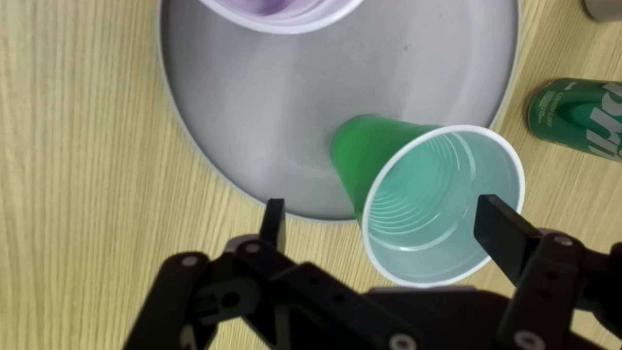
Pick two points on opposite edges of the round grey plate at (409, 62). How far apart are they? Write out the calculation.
Real span: about 25.6 cm
Opposite edges: (178, 110), (497, 110)
Span in the image = 497 - 178 = 319 px
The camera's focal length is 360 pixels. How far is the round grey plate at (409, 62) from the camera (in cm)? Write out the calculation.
Distance from the camera = focal length * real span / span in the image = 360 * 25.6 / 319 = 28.9 cm
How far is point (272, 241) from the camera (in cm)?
12.5
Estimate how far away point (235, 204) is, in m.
0.286
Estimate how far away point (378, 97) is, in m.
0.282
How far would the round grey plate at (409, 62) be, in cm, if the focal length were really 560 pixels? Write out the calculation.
Distance from the camera = focal length * real span / span in the image = 560 * 25.6 / 319 = 44.9 cm
